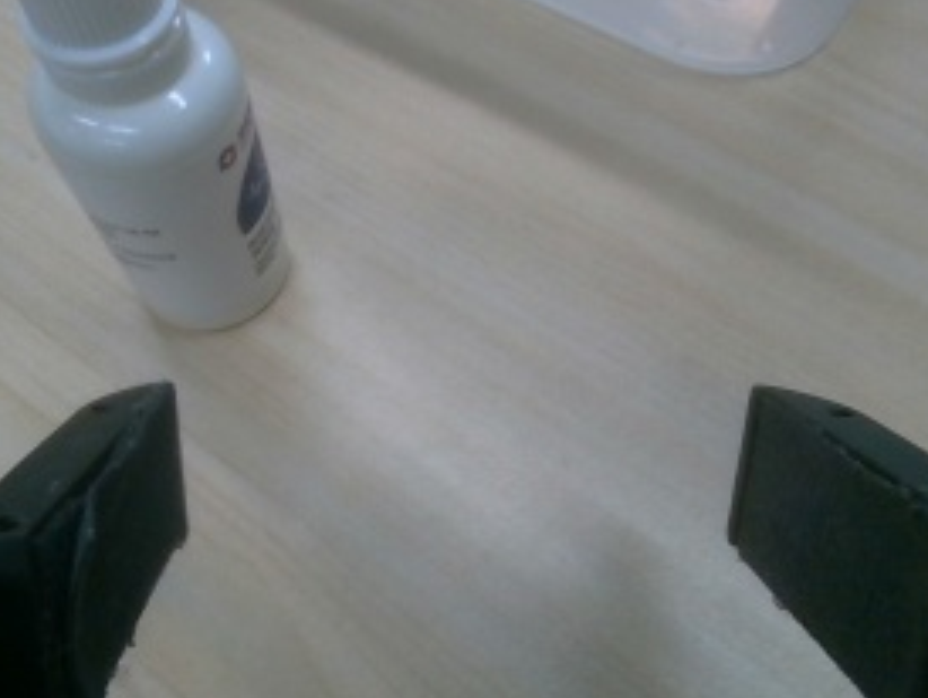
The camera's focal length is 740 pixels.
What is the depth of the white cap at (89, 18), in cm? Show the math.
Actual size ≈ 1.7 cm
Endpoints: (25, 18), (174, 18)
Size in pixels = 174 − 25 = 149 px
Distance from the camera = focal length × actual size / size in pixels = 740 × 1.7 / 149 = 8.4 cm
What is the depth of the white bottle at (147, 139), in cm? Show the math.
Actual size ≈ 2.7 cm
Endpoints: (57, 162), (251, 113)
Size in pixels = √((251 − 57)² + (162 − 113)²) = 200 px
Distance from the camera = focal length × actual size / size in pixels = 740 × 2.7 / 200 = 10.0 cm
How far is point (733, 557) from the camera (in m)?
0.120
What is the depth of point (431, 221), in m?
0.150
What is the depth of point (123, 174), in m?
0.099
